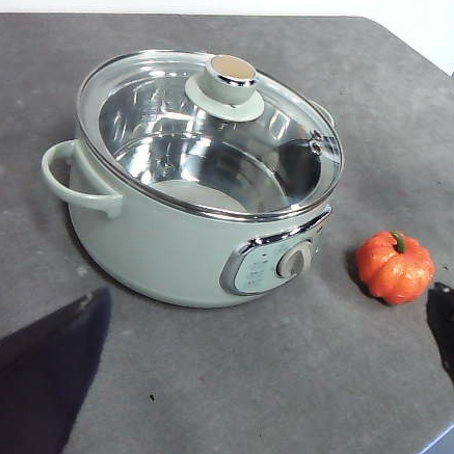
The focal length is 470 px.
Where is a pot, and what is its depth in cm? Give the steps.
Location: (170, 236)
Opposite edges: (76, 115), (314, 243)
Apparent size = √((314 - 76)² + (243 - 115)²) = 270 px
True size ≈ 22.3 cm
Depth = focal length · true size / apparent size = 470 · 22.3 / 270 = 38.8 cm
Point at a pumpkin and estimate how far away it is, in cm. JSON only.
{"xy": [395, 266], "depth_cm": 49.4}
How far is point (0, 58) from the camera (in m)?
0.639
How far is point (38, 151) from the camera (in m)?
0.538
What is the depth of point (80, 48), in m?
0.711
